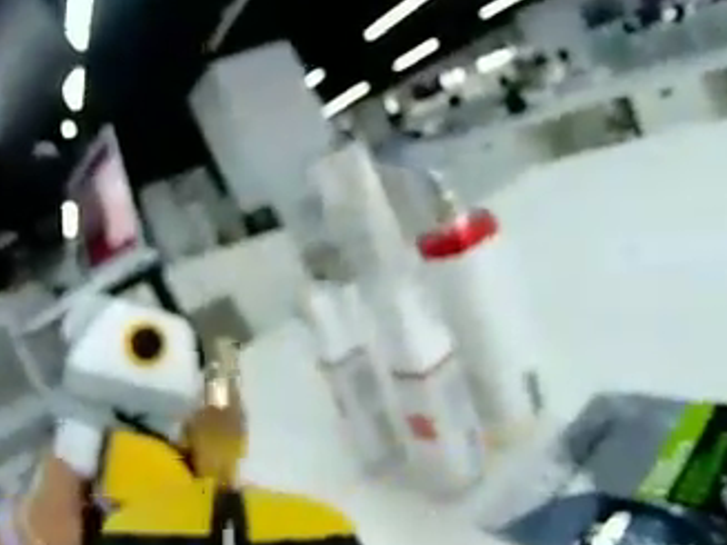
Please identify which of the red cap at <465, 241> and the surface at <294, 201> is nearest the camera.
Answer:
The red cap at <465, 241>
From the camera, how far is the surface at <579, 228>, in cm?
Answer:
54.9 cm
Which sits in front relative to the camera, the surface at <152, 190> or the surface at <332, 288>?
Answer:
The surface at <332, 288>
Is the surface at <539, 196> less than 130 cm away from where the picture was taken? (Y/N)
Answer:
Y
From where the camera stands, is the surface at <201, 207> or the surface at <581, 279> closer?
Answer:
The surface at <581, 279>
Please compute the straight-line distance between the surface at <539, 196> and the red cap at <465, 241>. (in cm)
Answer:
62.6 cm
